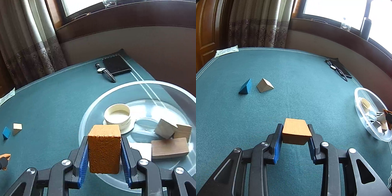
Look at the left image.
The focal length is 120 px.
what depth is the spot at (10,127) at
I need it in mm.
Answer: 335
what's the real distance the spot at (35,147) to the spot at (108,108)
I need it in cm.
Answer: 19.0
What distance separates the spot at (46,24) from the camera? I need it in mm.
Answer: 642
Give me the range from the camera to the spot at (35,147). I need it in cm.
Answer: 23.4
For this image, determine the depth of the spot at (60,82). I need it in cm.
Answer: 47.3
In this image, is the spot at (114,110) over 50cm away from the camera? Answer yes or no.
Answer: No
